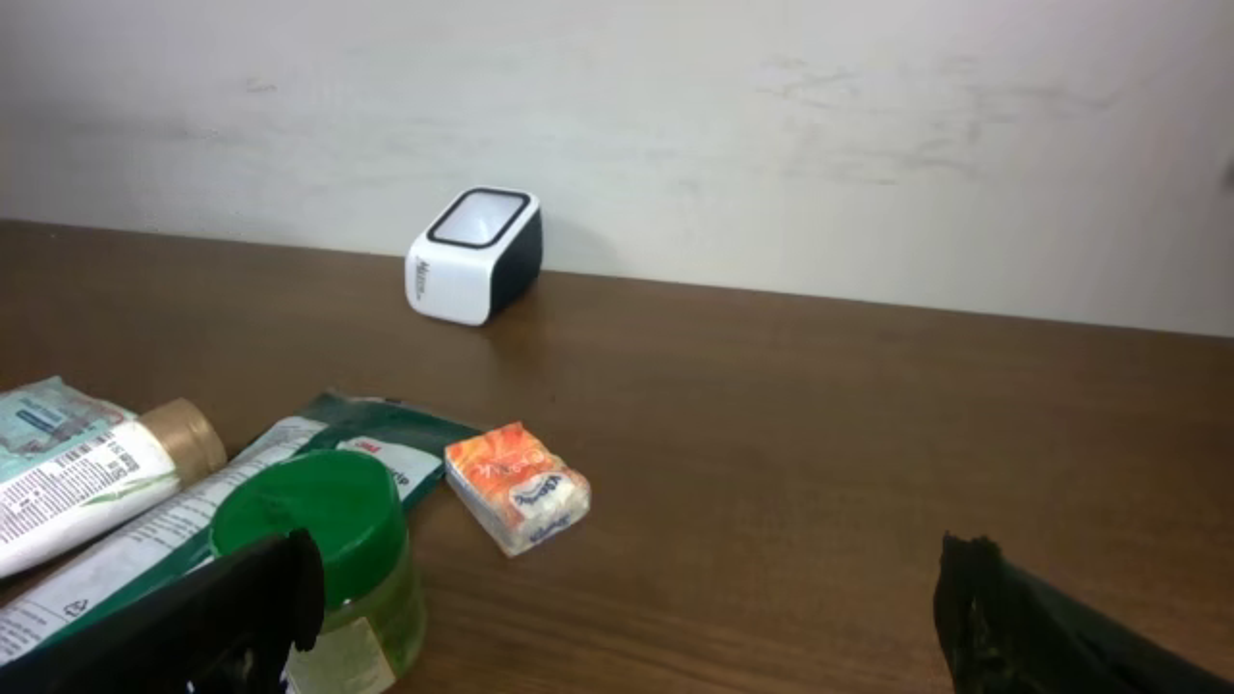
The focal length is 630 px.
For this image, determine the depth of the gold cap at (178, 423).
13.7 in

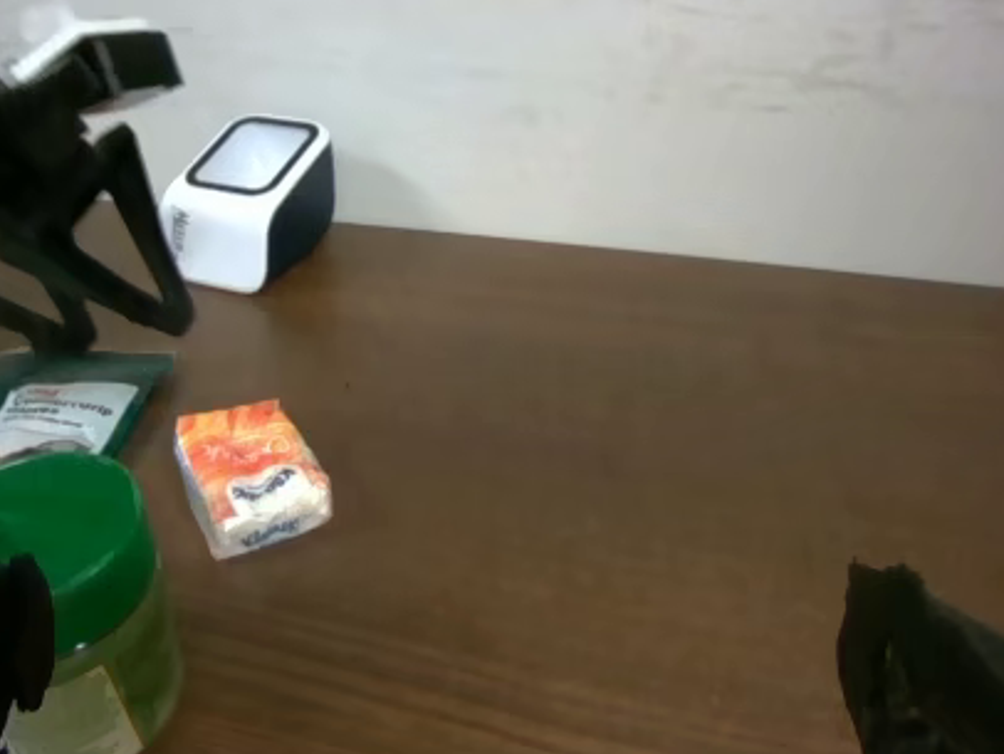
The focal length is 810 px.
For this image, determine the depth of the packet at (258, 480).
13.3 in

